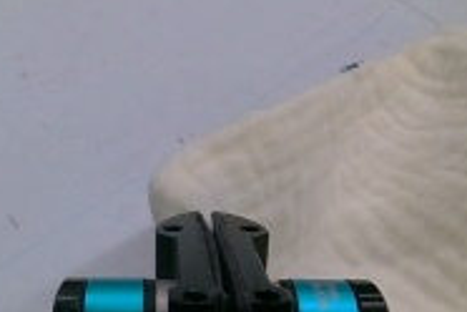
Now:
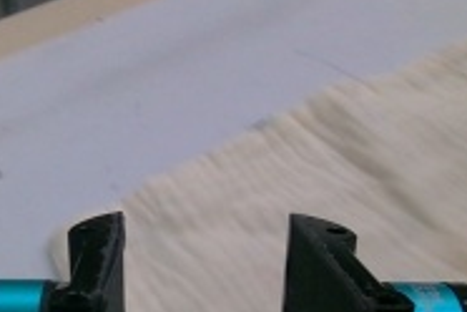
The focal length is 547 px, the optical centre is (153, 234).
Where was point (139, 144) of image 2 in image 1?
[59, 29]
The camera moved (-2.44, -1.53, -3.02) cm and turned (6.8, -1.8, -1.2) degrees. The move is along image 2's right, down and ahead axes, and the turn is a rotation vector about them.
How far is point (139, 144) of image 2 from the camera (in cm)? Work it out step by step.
In image 1: (59, 29)
Lens distortion: small
Corrected for the turn = (59, 29) rotated by (-6.8, 1.8, 1.2) degrees = (83, 99)
Parallax in x = 83 - 139 = -56 px
Pixels from centre = 83 - 153 = -70 px
Depth = (focal length * move right - pixels from centre * move ahead) / parallax = (547 * (-2.44) - (-70) * (-3.02)) / (-56) = (-1334.68 - 211.4) / (-56) = -1546.08 / (-56) = 27.6 cm
